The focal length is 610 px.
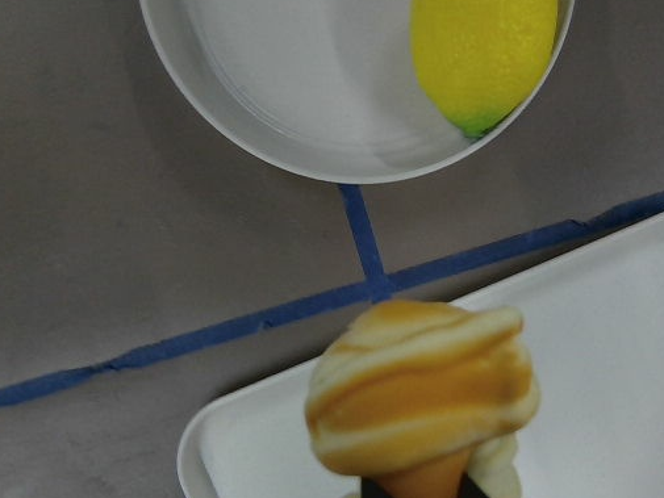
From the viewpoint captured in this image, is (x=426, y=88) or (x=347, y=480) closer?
(x=426, y=88)

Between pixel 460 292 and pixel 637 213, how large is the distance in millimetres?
97

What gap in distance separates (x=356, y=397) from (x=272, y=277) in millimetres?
173

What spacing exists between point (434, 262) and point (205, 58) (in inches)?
5.76

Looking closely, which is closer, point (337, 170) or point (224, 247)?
point (337, 170)

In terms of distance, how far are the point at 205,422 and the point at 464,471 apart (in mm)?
196

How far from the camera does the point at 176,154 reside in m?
0.306

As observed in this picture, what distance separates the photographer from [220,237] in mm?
306

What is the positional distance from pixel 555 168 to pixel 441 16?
10.2cm

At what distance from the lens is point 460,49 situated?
245mm

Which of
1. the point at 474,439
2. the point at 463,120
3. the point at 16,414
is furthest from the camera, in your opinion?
the point at 16,414

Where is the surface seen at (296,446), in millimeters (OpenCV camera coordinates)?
(-18, 99, 306)

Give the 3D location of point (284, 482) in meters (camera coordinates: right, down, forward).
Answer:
(-0.024, 0.118, 0.307)

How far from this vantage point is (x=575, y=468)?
0.996 ft

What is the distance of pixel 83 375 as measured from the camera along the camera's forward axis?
1.017 ft

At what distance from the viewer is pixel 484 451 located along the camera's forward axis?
142 millimetres

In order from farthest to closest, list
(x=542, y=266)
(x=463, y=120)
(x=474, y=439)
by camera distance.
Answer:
(x=542, y=266)
(x=463, y=120)
(x=474, y=439)

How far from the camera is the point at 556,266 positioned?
297 mm

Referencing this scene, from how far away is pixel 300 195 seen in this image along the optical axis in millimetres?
305

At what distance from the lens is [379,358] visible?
0.141m

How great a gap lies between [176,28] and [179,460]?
20.4 cm

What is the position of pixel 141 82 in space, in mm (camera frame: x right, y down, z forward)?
(-93, -81, 305)

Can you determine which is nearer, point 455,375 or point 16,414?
point 455,375
